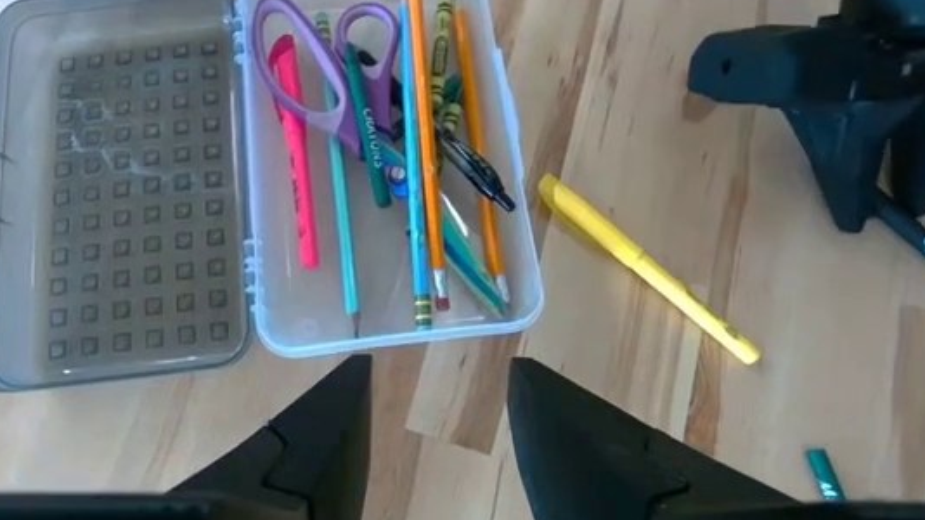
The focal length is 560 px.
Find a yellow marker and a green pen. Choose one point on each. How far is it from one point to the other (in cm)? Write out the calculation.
Yellow marker: at (570, 205), depth ≈ 28.7 cm
Green pen: at (369, 137), depth ≈ 28.9 cm
Offset in the image plane ≈ 10.9 cm
Depth offset = 28.9 − 28.7 = 0.2 cm
Straight-line distance = √(offset in the image plane² + depth offset²) = √(10.9² + 0.2²) = 10.9 cm
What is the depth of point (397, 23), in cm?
30.2
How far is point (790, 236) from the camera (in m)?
0.293
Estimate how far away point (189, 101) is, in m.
0.322
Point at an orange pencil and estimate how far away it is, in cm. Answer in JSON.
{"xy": [432, 188], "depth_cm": 27.8}
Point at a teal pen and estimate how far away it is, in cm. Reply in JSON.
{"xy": [323, 18], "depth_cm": 32.8}
